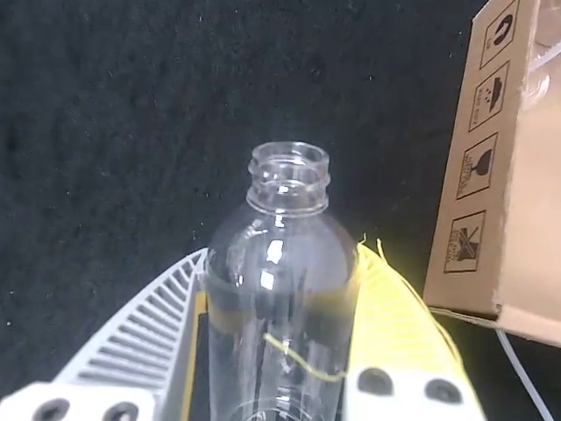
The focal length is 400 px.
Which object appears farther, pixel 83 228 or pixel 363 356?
pixel 83 228

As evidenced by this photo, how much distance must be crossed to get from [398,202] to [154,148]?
0.11 m

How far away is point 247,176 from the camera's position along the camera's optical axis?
0.18 metres

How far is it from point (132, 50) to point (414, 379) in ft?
0.58

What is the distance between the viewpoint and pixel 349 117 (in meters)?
0.19

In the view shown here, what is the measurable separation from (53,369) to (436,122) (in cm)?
19.7

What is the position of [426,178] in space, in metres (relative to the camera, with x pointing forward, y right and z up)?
(0.185, 0.072, 0.012)

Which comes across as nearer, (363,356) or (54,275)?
(363,356)

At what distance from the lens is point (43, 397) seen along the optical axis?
0.228 feet

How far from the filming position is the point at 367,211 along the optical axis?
180 millimetres

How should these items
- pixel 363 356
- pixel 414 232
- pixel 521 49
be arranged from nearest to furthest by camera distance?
pixel 363 356
pixel 521 49
pixel 414 232

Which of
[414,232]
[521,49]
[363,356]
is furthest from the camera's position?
[414,232]

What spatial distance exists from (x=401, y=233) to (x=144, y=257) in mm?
112

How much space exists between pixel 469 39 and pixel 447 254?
4.49 inches

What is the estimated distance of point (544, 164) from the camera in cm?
19.4

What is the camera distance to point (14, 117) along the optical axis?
0.572ft

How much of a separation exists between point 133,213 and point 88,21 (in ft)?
0.31

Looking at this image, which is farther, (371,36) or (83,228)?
(371,36)

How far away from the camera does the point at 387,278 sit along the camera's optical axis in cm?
11.2

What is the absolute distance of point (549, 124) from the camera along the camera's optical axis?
0.20 meters

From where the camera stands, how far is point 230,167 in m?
0.18

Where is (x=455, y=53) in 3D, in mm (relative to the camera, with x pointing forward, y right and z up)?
(200, 93, 76)

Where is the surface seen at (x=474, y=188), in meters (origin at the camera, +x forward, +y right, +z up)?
(0.157, 0.080, 0.007)
